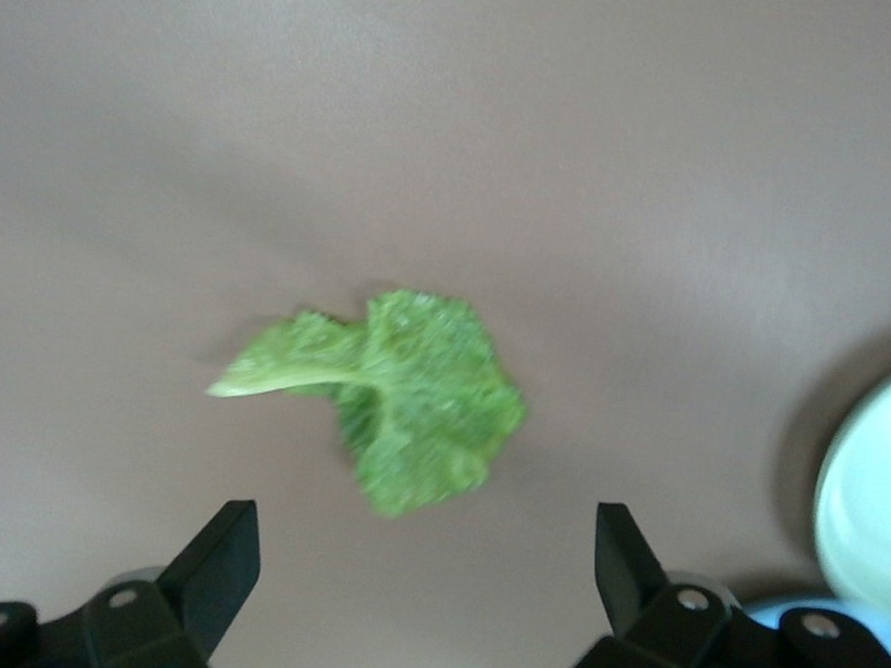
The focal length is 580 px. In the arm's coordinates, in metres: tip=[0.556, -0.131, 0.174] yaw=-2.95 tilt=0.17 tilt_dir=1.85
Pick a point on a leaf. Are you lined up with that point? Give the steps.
Leaf: pixel (420, 389)
Going straight down, the gripper lands at: (439, 352)
Gap right in the image ≈ -0.012 m
Gap up in the image ≈ -0.020 m
Image right, in the arm's axes = (cos(yaw), sin(yaw)) = (cos(-2.95), sin(-2.95)) = (-0.982, -0.190)
Image up, in the arm's axes = (-sin(yaw), cos(yaw)) = (0.190, -0.982)
Move = gap right · image right + gap up · image up = -0.012 · (-0.982, -0.190) + (-0.020) · (0.190, -0.982) = (0.008, 0.022) m
Goal = tip + move = (0.556, -0.131) + (0.008, 0.022) = (0.564, -0.109) m
Length of the move = √(0.008² + 0.022²) = 0.023 m
Lined up (within 0.02 m)? 0.023 ≥ 0.02, so no
